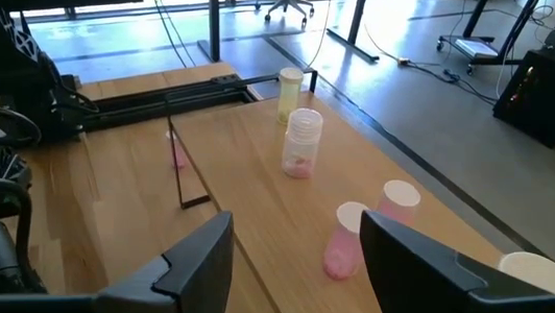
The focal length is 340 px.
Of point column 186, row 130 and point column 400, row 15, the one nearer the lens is point column 186, row 130.
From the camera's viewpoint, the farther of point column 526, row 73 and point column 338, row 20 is point column 338, row 20.
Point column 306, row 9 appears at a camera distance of 3.71 meters.
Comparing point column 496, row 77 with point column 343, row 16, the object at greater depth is point column 343, row 16.
